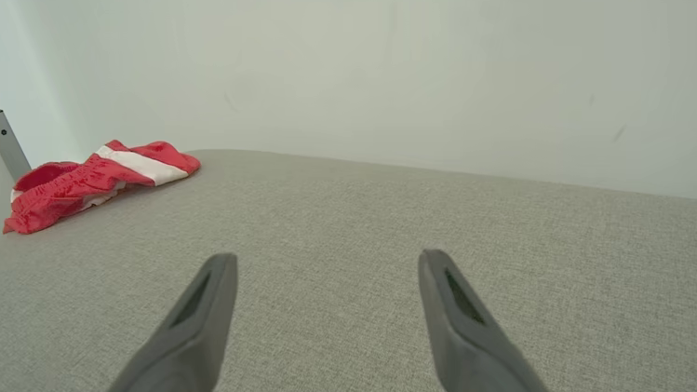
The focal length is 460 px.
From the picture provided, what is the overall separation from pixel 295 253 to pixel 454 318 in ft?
0.819

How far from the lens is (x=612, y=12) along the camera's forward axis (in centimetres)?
47.8

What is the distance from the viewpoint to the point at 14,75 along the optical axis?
41.32 inches

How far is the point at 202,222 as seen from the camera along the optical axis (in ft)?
1.312

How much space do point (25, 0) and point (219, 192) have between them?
2.817 feet

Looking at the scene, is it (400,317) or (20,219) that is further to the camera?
(20,219)

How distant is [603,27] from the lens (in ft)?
1.599

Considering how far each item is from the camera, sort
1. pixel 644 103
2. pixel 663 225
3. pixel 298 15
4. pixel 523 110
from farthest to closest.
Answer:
pixel 298 15 > pixel 523 110 > pixel 644 103 > pixel 663 225

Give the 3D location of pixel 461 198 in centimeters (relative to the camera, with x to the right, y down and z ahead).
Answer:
(9.4, 0.3, 38.6)

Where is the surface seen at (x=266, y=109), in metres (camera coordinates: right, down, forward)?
(-0.134, -0.139, 0.763)

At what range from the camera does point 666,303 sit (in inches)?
9.43

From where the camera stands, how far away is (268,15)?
69.3cm

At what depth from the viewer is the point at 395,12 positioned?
1.952 feet

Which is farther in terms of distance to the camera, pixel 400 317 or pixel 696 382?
pixel 400 317

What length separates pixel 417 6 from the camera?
0.578 meters

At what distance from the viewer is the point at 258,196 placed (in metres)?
0.441

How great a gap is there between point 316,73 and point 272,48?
8.3 cm

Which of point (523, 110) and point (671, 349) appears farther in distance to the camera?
point (523, 110)

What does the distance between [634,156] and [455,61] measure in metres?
0.231

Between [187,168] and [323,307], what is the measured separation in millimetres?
317

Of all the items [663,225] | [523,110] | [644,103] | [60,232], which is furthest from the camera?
[523,110]

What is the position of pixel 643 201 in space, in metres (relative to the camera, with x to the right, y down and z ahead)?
(0.225, 0.004, 0.349)

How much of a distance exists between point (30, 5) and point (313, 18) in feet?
2.358
